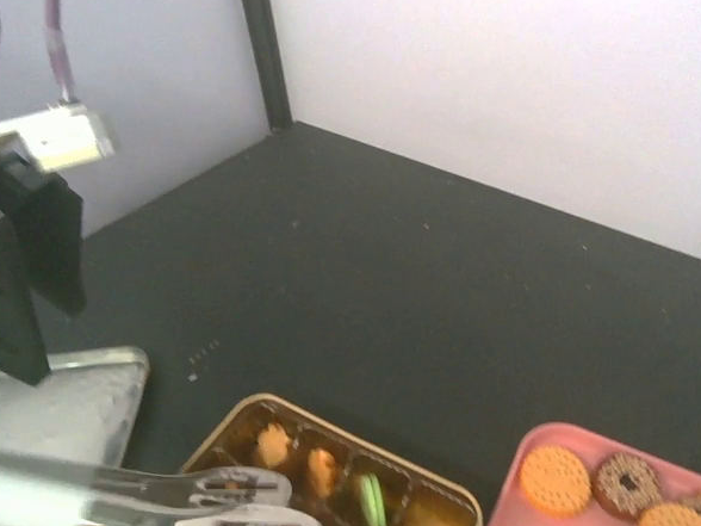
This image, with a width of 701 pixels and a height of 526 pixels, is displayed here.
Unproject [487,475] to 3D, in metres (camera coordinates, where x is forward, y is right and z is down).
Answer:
(0.359, 0.098, 0.152)

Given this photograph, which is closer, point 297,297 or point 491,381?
point 491,381

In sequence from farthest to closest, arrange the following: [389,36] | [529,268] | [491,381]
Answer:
[389,36], [529,268], [491,381]

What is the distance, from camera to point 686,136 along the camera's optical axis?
46.9 cm

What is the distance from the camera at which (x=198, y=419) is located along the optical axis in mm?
425

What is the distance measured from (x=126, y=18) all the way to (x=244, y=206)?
269mm

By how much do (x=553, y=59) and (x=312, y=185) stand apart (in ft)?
1.068

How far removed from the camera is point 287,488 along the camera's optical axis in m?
0.331

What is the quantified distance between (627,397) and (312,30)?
61.6 cm

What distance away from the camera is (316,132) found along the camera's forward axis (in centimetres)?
80.0

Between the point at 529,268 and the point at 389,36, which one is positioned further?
the point at 389,36

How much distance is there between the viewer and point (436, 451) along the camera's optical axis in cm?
37.8

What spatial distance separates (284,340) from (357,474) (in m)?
0.176

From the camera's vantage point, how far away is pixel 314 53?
0.755 m

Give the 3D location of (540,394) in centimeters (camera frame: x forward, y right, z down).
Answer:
(40.4, 15.4, 10.6)

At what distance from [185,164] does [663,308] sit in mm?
661

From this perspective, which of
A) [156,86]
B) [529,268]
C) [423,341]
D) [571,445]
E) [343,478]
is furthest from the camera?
[156,86]

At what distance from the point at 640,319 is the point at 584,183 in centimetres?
18.5

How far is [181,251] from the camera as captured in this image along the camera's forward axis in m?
0.602

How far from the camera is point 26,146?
28.4cm

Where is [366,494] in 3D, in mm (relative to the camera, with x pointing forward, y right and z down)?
(312, 10, 141)

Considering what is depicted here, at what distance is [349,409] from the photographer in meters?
0.415

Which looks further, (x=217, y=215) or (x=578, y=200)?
(x=217, y=215)
